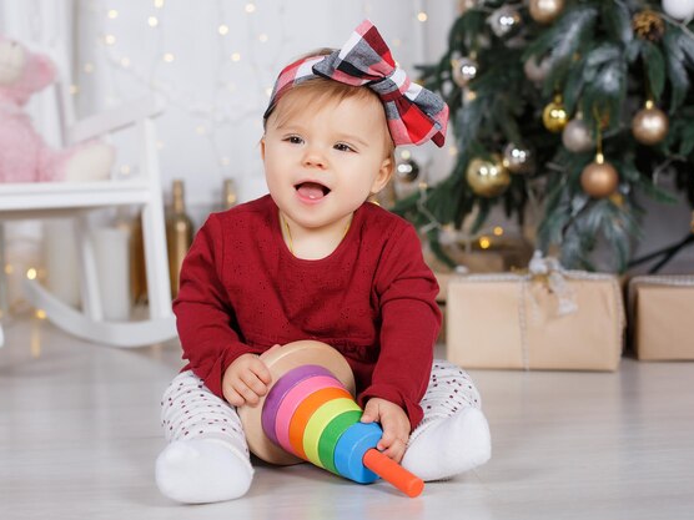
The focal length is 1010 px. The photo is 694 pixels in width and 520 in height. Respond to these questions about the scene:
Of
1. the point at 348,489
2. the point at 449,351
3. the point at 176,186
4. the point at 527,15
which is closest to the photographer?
the point at 348,489

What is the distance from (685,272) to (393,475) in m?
1.24

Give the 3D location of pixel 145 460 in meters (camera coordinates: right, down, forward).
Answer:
(-0.22, 0.22, 1.09)

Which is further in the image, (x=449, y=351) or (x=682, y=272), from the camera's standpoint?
(x=682, y=272)

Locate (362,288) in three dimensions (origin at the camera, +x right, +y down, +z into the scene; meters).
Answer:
(0.02, 0.03, 1.09)

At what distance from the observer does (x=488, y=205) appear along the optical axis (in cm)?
190

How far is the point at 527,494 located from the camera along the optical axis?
923mm

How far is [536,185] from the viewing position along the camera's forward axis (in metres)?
2.09

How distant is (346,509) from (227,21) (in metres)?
1.85

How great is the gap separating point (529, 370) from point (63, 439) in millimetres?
732

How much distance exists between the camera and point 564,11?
1694mm

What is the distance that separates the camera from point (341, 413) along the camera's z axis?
37.7 inches

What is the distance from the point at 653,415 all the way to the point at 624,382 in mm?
225

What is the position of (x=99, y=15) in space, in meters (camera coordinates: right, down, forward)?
(-0.61, -0.60, 2.49)

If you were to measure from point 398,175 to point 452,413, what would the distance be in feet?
3.47

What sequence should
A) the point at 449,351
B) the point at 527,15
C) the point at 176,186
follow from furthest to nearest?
the point at 176,186 → the point at 527,15 → the point at 449,351

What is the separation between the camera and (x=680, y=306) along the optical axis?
1587 mm

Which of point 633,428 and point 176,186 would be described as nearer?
point 633,428

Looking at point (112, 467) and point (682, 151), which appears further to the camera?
point (682, 151)

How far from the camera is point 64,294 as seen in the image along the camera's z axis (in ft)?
7.97

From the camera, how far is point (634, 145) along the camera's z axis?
173 centimetres

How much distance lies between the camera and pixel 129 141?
2562 millimetres

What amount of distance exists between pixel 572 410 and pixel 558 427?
0.31 ft
